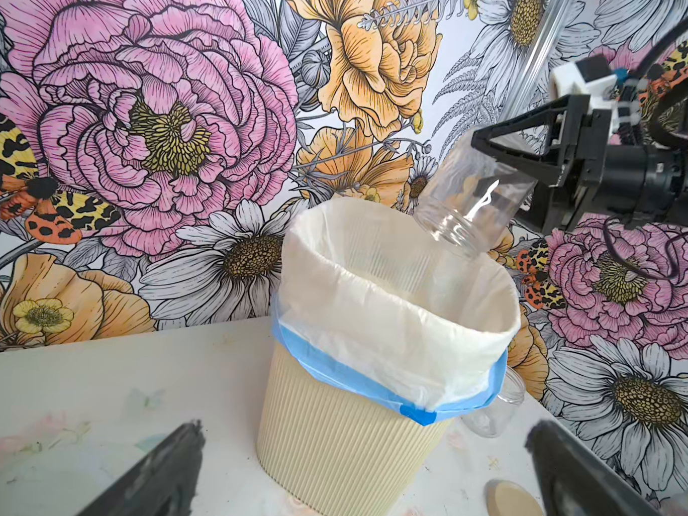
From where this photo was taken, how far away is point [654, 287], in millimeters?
609 mm

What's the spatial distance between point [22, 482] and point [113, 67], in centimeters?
41.0 cm

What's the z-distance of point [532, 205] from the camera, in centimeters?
33.6 cm

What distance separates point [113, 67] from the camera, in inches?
15.6 in

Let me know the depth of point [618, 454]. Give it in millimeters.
664 mm

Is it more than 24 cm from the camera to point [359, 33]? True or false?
True

